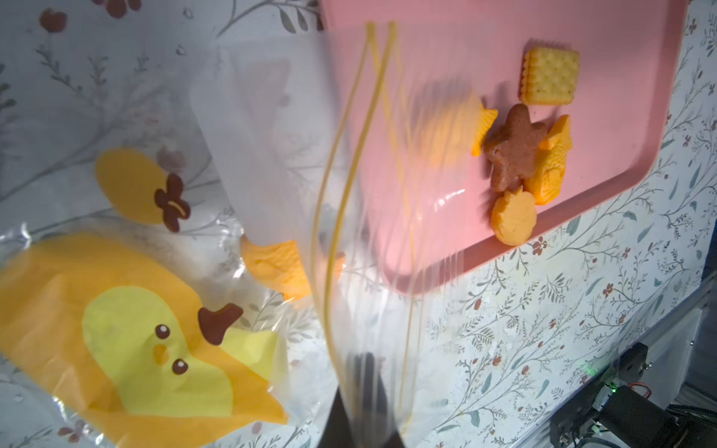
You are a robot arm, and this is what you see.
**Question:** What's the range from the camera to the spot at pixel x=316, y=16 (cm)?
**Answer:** Around 12.2 centimeters

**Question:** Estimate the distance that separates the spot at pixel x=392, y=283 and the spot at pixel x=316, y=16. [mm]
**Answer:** Around 150 millimeters

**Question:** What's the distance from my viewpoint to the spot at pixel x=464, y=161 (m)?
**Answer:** Around 0.172 meters

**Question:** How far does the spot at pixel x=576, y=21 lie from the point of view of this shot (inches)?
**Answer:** Around 7.0 inches

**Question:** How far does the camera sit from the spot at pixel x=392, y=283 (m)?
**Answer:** Around 0.175 meters

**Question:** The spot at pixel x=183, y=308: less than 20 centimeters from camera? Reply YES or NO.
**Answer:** YES

